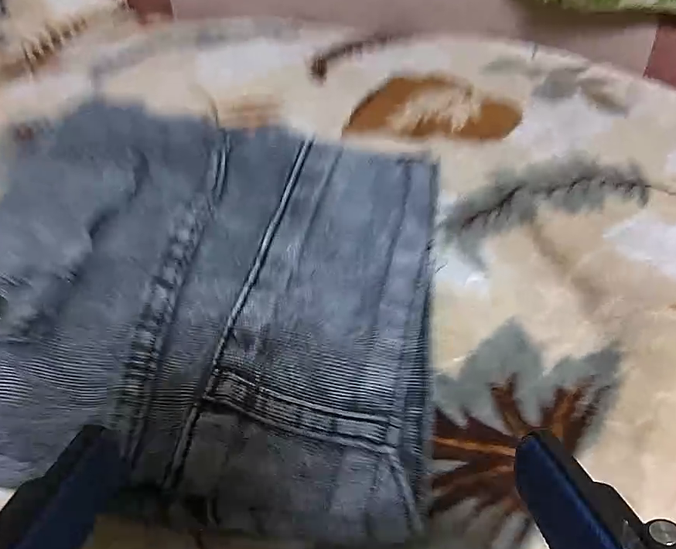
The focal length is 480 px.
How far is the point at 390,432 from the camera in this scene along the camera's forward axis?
0.509 feet

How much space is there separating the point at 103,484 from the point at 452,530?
132mm

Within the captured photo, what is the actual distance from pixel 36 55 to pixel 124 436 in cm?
50.9

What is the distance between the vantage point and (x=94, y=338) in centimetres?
15.8

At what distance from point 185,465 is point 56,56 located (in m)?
0.516

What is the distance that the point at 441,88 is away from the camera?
1.272 ft

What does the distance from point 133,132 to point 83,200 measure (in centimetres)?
5.3

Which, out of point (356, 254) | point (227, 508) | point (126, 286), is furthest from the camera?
point (356, 254)

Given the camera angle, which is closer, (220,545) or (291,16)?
(220,545)

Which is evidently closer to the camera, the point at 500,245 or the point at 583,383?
the point at 583,383

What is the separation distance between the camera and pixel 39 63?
43.0cm

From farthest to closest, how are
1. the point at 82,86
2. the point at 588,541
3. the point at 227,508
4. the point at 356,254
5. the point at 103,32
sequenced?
1. the point at 103,32
2. the point at 82,86
3. the point at 356,254
4. the point at 227,508
5. the point at 588,541

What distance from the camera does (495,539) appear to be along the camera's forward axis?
0.158m

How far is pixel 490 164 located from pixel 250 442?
25.2cm

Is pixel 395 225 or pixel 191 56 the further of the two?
pixel 191 56

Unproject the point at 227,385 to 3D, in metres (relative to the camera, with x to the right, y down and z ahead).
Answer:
(-0.038, 0.039, 0.159)

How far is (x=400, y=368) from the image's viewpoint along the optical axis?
16.7 cm

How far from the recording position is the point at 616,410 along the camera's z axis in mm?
187

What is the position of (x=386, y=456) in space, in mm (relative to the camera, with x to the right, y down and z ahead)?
(17, 61, 151)

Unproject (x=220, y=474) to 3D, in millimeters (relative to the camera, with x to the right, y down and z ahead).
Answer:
(-38, 65, 141)

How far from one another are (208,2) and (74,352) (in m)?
0.532

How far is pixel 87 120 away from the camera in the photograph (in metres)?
0.248

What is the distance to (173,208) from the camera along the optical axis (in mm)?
202
